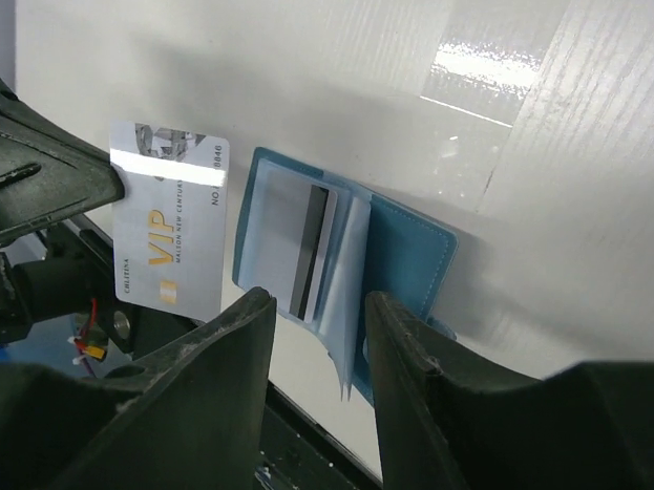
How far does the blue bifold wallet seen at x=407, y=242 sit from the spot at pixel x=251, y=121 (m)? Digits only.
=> 0.136
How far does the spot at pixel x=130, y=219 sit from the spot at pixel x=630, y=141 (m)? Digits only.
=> 0.208
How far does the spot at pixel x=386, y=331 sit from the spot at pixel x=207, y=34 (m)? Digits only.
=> 0.267
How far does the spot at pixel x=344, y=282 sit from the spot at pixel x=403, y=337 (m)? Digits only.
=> 0.145
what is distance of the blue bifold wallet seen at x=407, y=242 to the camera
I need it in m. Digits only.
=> 0.213
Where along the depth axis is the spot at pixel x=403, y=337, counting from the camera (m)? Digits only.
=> 0.094
